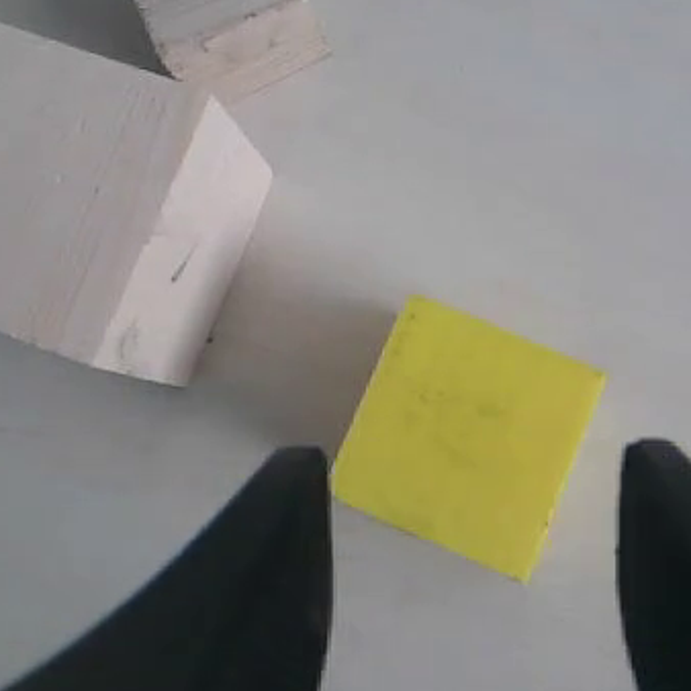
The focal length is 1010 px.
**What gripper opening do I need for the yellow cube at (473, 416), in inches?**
2.3 inches

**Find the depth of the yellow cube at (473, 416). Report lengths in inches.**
10.8 inches

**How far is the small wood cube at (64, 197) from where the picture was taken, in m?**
0.273 metres

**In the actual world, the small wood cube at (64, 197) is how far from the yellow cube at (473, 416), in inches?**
4.9 inches

